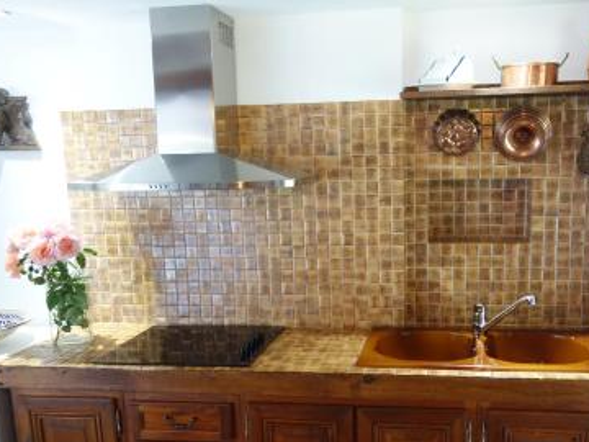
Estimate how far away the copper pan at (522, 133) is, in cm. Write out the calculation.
Edge pixels: (494, 132), (550, 132)
Actual size ≈ 23.4 cm
Apparent size = 550 − 494 = 56 px
Focal length ≈ 590 px
Depth = focal length × actual size / apparent size = 590 × 23.4 / 56 = 246.5 cm
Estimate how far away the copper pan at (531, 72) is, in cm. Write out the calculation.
Edge pixels: (492, 60), (569, 55)
Actual size ≈ 29.2 cm
Apparent size = √((569 − 492)² + (60 − 55)²) = 77 px
Depth = focal length × actual size / apparent size = 590 × 29.2 / 77 = 223.7 cm
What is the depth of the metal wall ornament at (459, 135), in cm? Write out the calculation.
Edge pixels: (431, 132), (481, 132)
Actual size ≈ 20.7 cm
Apparent size = 481 − 431 = 50 px
Depth = focal length × actual size / apparent size = 590 × 20.7 / 50 = 244.3 cm
